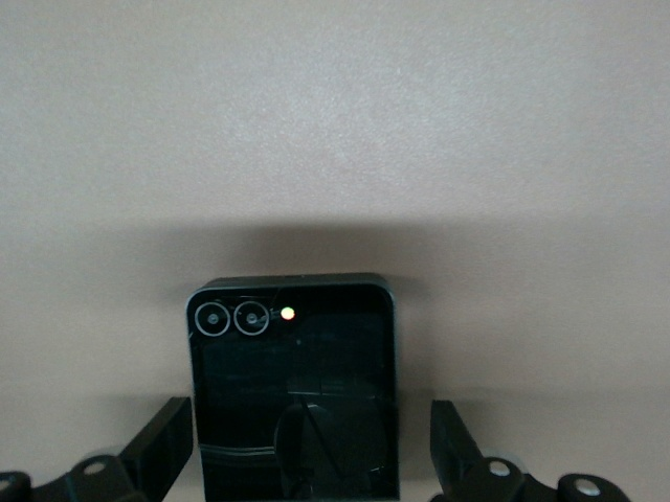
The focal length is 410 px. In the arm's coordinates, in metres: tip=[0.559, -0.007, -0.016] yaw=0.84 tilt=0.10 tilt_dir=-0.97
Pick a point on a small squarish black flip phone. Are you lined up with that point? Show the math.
Small squarish black flip phone: pixel (294, 388)
Going straight down, the gripper lands at: (312, 408)
Error right in the picture ~ -0.003 m
Error up in the picture ~ 0.023 m
Picture right, in the arm's axes = (cos(yaw), sin(yaw)) = (cos(0.84), sin(0.84)) = (0.667, 0.745)
Picture up, in the arm's axes = (-sin(yaw), cos(yaw)) = (-0.745, 0.667)
Move = error right * picture right + error up * picture up = -0.003 * (0.667, 0.745) + 0.023 * (-0.745, 0.667) = (-0.019, 0.013) m
New position = tip + move = (0.559, -0.007) + (-0.019, 0.013) = (0.540, 0.006) m
Distance to move = sqrt((-0.019)**2 + 0.013**2) = 0.023 m
Lined up (within 0.02 m)? 0.023 >= 0.02, so no
